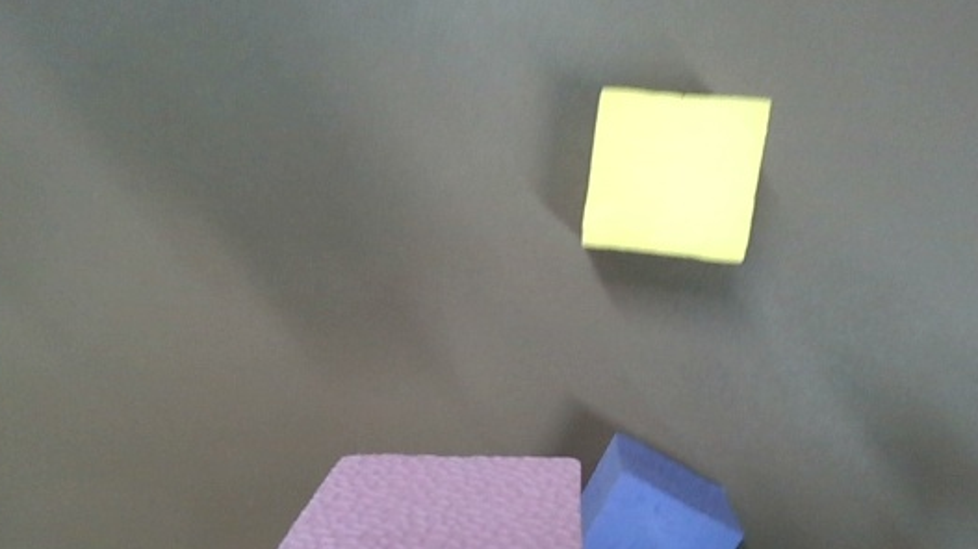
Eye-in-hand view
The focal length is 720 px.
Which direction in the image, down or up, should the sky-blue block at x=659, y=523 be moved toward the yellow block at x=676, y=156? up
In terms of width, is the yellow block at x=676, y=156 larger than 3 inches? nope
